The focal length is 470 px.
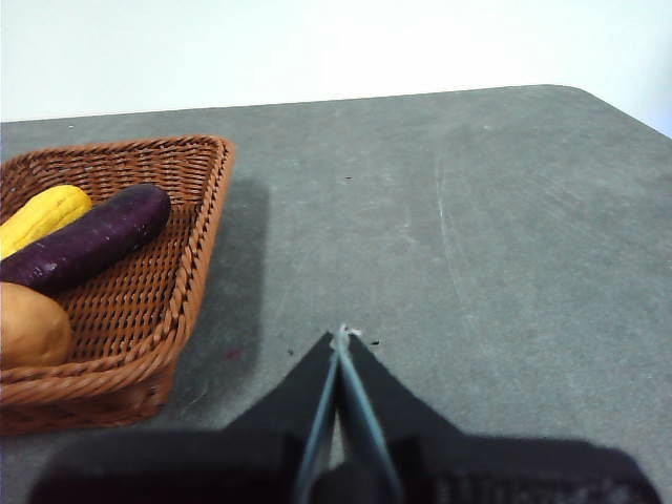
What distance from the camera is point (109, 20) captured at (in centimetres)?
63.9

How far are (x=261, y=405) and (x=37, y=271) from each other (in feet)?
0.881

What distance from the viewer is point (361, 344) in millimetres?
118

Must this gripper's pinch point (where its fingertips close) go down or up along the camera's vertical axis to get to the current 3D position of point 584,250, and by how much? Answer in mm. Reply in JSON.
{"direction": "up", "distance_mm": 26}

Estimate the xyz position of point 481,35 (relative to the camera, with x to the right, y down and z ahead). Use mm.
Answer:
(200, -315, 694)

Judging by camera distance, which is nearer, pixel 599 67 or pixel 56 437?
pixel 56 437

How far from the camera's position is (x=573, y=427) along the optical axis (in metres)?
0.243

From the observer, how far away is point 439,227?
411mm

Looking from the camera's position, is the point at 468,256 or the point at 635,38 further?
the point at 635,38

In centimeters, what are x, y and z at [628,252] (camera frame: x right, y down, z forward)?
(21.9, 0.2, 36.7)

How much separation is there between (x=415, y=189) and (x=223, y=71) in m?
0.387

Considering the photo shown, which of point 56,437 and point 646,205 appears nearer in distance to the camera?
point 56,437

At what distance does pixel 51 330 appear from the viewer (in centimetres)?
25.1

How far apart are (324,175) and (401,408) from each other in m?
0.436

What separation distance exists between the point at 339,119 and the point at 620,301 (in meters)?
0.446

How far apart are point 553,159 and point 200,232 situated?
39.5cm

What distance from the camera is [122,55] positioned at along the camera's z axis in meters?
0.666

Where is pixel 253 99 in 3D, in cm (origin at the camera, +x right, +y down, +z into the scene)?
(-13.8, -23.0, 71.9)

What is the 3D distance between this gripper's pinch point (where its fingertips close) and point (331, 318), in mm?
187

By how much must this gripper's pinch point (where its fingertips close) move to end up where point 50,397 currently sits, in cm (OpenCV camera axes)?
(-12.1, 3.5, 6.3)

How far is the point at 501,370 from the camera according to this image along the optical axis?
27.7 cm

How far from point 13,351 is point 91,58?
56.7cm

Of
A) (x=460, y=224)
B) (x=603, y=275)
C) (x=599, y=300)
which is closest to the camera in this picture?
(x=599, y=300)

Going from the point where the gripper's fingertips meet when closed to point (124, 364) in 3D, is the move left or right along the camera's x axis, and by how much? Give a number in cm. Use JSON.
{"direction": "left", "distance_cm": 9.5}

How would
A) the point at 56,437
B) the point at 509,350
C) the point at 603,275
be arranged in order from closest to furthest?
the point at 56,437, the point at 509,350, the point at 603,275

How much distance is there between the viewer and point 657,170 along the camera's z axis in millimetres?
481

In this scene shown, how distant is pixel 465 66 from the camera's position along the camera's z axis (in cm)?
71.9
